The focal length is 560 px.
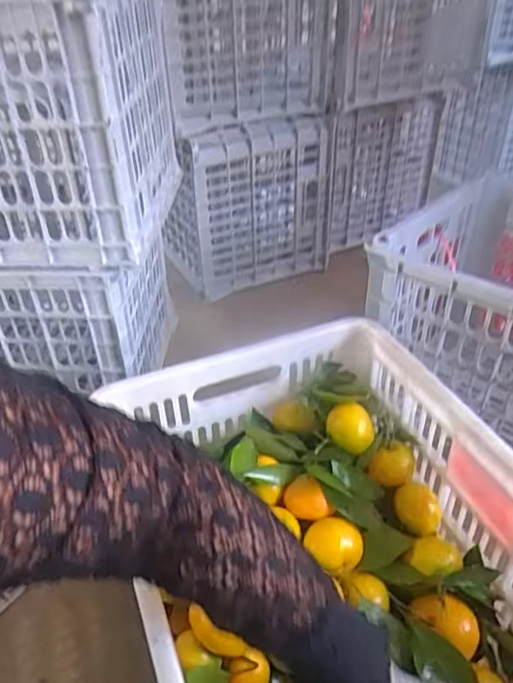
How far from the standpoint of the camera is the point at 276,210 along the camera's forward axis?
49.38 inches

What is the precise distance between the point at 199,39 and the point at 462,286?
661mm

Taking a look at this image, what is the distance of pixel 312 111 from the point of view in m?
1.159

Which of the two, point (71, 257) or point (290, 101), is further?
point (290, 101)

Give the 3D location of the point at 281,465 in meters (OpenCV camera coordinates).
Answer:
(0.027, 0.139, 0.632)

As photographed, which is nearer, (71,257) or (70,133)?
(70,133)

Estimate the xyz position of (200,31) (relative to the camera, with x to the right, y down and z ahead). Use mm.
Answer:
(-101, -552, 1017)

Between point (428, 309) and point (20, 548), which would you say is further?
point (428, 309)

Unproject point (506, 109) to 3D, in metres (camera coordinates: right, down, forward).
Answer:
(0.682, -0.638, 1.634)

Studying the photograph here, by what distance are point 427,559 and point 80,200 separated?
1.888 feet

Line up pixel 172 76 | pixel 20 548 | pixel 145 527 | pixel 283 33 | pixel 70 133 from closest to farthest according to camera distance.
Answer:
pixel 20 548
pixel 145 527
pixel 70 133
pixel 172 76
pixel 283 33

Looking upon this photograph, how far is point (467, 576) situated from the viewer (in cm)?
56.5

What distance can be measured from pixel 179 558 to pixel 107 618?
1.470 ft

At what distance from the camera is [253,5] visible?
108.2cm

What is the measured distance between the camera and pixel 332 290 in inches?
53.36

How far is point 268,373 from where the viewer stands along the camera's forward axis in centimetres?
68.9

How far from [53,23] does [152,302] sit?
20.61 inches

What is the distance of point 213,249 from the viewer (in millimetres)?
1229

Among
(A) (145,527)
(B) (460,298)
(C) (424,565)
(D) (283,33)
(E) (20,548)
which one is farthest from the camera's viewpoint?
(D) (283,33)

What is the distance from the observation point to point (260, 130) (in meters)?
1.129

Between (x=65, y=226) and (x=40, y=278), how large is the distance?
94mm

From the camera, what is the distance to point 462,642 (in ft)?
1.767

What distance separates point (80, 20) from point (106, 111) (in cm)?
9.2
